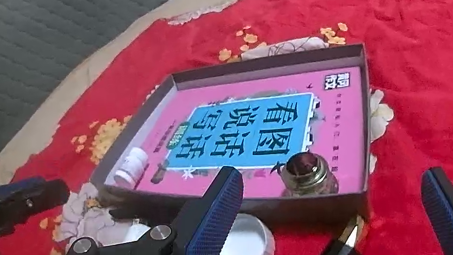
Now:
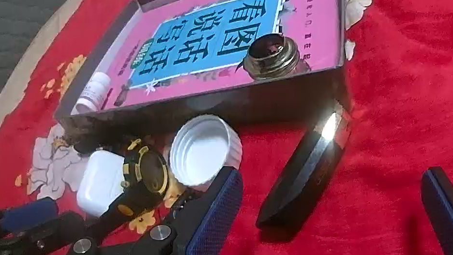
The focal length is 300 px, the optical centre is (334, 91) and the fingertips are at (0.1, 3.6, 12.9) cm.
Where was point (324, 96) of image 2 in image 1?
[348, 210]
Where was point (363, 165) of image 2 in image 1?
out of view
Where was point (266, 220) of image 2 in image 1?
out of view
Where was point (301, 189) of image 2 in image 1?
out of view
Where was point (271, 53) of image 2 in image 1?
[306, 172]
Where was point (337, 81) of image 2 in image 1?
[360, 200]
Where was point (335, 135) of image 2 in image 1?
[356, 244]
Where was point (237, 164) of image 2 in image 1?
out of view
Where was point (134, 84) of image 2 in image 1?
[171, 166]
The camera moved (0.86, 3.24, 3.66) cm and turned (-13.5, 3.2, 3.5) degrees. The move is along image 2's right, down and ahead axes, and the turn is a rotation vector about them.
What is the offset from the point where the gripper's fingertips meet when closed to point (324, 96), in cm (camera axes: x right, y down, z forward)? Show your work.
Same point in image 1: (348, 210)
Lens distortion: too large to triangulate
Estimated depth ≈ 17.8 cm
Right of the camera = (x − centre x) × depth / focal length = (324 − 334) × 17.8 / 300 = -0.6 cm
Down from the camera = (y − centre y) × depth / focal length = (96 − 91) × 17.8 / 300 = 0.3 cm
Offset = (right, down, depth) − fingertips = (-0.6, 0.3, 17.8) − (0.1, 3.6, 12.9) = (-0.7, -3.3, 4.9) cm
Would closing now pinch that exact spot? no
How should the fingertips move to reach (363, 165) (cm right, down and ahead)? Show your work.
Same point in image 1: out of view, so can't triangulate
Estimated depth ≈ 16.3 cm
Right of the camera = (x − centre x) × depth / focal length = (363 − 334) × 16.3 / 300 = 1.6 cm
Down from the camera = (y − centre y) × depth / focal length = (165 − 91) × 16.3 / 300 = 4.0 cm
Offset = (right, down, depth) − fingertips = (1.6, 4.0, 16.3) − (0.1, 3.6, 12.9) = (1.5, 0.4, 3.4) cm
Would closing now pinch that exact spot? no
